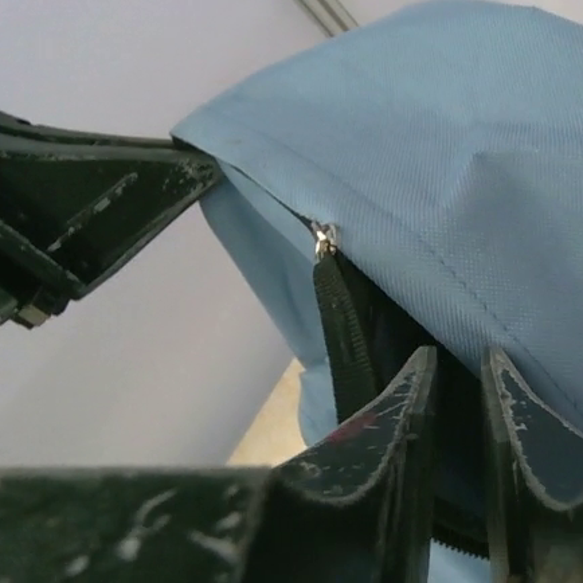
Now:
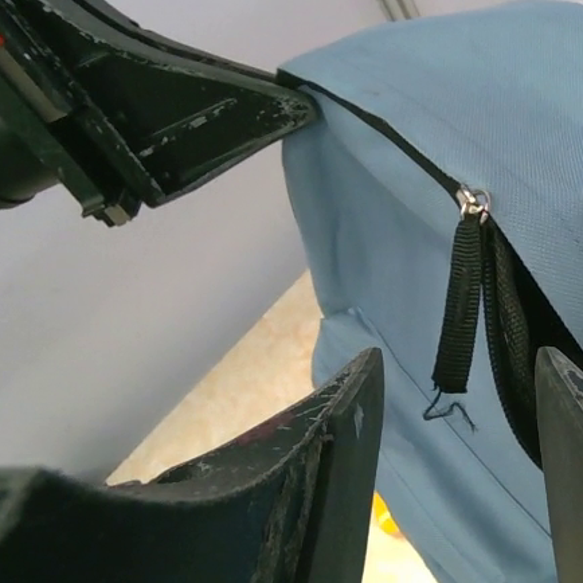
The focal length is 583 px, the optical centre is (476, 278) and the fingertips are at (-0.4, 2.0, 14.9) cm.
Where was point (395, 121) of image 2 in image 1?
[251, 168]
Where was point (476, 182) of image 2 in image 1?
[326, 216]
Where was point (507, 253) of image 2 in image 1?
[366, 285]
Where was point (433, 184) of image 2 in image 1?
[300, 225]
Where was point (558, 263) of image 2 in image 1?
[421, 289]
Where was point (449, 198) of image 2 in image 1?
[312, 237]
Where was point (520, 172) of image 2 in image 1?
[375, 196]
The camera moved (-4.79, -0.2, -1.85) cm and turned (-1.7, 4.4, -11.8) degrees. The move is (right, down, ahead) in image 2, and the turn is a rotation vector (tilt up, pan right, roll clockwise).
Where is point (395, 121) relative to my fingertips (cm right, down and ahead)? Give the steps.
In image 1: (251, 168)
Lens distortion: small
Corrected for the turn = (251, 168) rotated by (1.7, -4.4, 11.8) degrees = (227, 96)
Parallax in x = 227 − 395 = -168 px
Pixels from centre = 227 − 476 = -249 px
Depth = (focal length × move right − pixels from centre × move ahead) / parallax = (583 × (-4.79) − (-249) × (-1.85)) / (-168) = (-2792.57 − 460.65) / (-168) = -3253.22 / (-168) = 19.4 cm
Right of the camera = (x − centre x) × depth / focal length = (395 − 476) × 19.4 / 583 = -2.7 cm
Down from the camera = (y − centre y) × depth / focal length = (121 − 278) × 19.4 / 583 = -5.2 cm
Offset = (right, down, depth) − fingertips = (-2.7, -5.2, 19.4) − (-0.4, 2.0, 14.9) = (-2.3, -7.2, 4.5) cm
If I closed now, would that point be between the fingertips? no
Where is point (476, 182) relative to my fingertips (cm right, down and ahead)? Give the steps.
In image 1: (326, 216)
Lens distortion: small
Corrected for the turn = (326, 216) rotated by (1.7, -4.4, 11.8) degrees = (295, 162)
Parallax in x = 295 − 476 = -181 px
Pixels from centre = 295 − 476 = -181 px
Depth = (focal length × move right − pixels from centre × move ahead) / parallax = (583 × (-4.79) − (-181) × (-1.85)) / (-181) = (-2792.57 − 334.85) / (-181) = -3127.42 / (-181) = 17.3 cm
Right of the camera = (x − centre x) × depth / focal length = (476 − 476) × 17.3 / 583 = 0.0 cm
Down from the camera = (y − centre y) × depth / focal length = (182 − 278) × 17.3 / 583 = -2.8 cm
Offset = (right, down, depth) − fingertips = (0.0, -2.8, 17.3) − (-0.4, 2.0, 14.9) = (0.4, -4.8, 2.4) cm
If I closed now, would that point be between the fingertips? no
